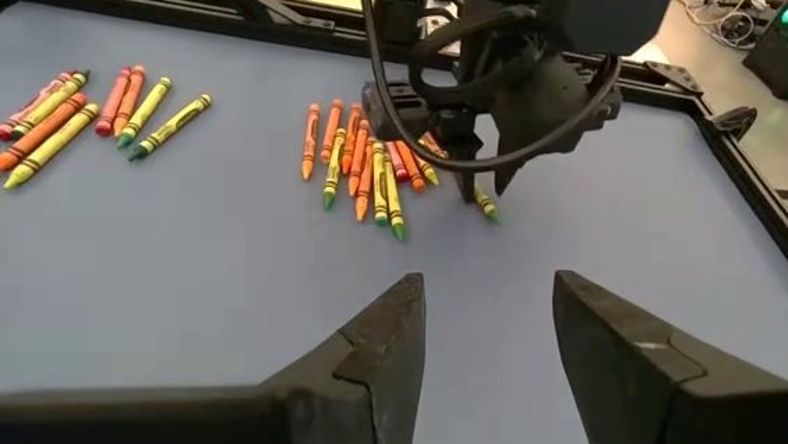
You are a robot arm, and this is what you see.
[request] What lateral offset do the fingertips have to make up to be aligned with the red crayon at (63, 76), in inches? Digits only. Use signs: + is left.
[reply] +12.4
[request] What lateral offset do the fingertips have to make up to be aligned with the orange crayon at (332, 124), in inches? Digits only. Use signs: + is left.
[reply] +4.2
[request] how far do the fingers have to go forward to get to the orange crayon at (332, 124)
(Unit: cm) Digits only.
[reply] 29.7
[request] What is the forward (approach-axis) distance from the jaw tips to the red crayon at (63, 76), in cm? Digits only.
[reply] 27.9
